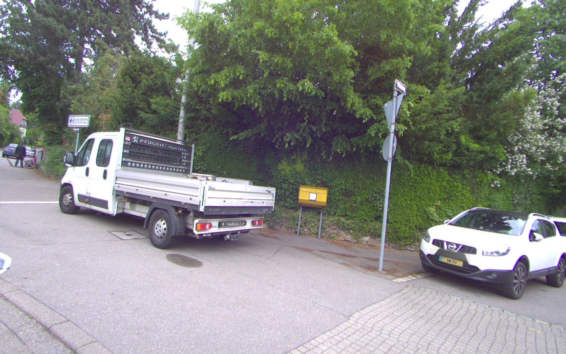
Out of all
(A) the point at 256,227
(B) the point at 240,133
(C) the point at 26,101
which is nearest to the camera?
(A) the point at 256,227

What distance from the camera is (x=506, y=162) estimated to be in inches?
378

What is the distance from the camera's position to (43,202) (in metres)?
8.93

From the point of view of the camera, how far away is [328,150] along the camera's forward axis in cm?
882

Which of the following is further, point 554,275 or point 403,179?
point 403,179

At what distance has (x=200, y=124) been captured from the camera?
382 inches

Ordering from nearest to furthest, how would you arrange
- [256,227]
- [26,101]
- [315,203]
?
[256,227]
[315,203]
[26,101]

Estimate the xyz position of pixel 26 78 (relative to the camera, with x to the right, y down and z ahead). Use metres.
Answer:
(-14.06, -5.56, 15.87)

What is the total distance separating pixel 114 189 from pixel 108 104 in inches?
293

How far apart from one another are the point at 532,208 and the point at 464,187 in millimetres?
4672

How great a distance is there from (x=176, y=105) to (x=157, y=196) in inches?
235

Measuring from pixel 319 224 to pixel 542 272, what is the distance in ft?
17.2

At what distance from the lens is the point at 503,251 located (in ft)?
17.3

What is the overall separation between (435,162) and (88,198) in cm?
955

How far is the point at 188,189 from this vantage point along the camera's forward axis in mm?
5020

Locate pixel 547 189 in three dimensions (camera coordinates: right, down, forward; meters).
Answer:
(10.23, 0.18, 11.29)

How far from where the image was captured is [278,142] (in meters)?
8.95

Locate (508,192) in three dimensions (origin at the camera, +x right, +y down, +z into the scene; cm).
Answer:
(796, 26, 1030)

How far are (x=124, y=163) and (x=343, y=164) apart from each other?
5.92 m

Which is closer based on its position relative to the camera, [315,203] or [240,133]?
[315,203]

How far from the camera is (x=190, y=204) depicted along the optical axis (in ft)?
16.5

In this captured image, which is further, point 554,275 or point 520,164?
point 520,164

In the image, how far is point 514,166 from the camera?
967cm
